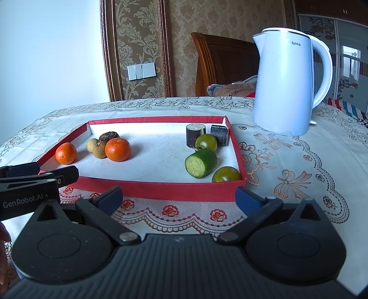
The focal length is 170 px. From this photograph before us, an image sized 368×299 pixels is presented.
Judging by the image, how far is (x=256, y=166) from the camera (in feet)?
0.769

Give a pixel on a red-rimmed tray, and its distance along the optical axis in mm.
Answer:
(161, 191), 180 mm

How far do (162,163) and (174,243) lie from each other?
20.6cm

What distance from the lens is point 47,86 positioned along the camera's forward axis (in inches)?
28.63

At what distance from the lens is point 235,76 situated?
1277mm

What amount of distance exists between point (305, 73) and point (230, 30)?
52.72 inches

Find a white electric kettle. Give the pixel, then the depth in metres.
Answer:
[287,82], 0.280 metres

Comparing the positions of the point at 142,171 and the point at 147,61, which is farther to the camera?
the point at 147,61

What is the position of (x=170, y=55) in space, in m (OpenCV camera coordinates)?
(-0.050, -0.592, 1.016)

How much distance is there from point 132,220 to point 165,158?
0.118 metres

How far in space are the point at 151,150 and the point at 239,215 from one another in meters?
0.182

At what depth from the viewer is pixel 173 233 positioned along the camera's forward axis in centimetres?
15.4

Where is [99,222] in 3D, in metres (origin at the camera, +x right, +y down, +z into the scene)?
(-0.034, 0.033, 0.062)

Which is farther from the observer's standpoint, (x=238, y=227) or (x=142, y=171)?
(x=142, y=171)

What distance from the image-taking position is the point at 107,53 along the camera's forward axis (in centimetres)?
77.3

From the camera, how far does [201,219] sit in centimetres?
16.6

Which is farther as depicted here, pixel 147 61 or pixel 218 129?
pixel 147 61

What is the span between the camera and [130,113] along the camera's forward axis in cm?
48.2

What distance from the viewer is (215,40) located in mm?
1129
